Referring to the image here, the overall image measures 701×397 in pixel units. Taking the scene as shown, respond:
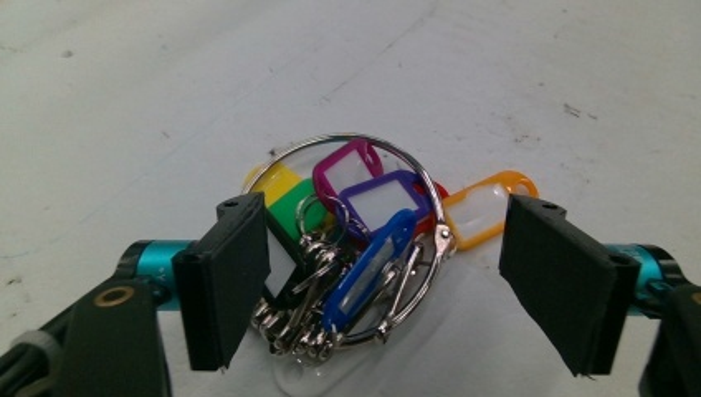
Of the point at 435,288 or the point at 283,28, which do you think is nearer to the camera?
the point at 435,288

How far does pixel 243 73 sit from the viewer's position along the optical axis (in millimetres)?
200

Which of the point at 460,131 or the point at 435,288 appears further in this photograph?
the point at 460,131

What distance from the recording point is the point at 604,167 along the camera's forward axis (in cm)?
15.8

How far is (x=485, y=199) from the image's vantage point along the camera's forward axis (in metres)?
0.148

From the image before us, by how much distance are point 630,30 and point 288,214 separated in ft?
0.731

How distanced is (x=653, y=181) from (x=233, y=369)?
18.7cm

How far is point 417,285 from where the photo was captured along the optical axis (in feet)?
0.429

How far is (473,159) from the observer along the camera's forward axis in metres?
0.163

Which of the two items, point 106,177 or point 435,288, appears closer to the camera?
point 435,288

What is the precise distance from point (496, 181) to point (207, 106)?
14.8 cm

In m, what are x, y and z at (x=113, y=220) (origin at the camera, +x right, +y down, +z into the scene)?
(-0.104, 0.010, 0.156)

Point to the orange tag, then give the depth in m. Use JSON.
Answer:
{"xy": [483, 209], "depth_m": 0.146}

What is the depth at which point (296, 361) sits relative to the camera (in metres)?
0.121

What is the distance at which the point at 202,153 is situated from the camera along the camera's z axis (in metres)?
0.173

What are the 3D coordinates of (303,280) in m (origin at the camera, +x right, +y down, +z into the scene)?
(-0.015, 0.026, 0.116)

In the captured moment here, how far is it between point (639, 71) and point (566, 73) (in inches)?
1.48

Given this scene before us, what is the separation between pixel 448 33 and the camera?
20.9cm
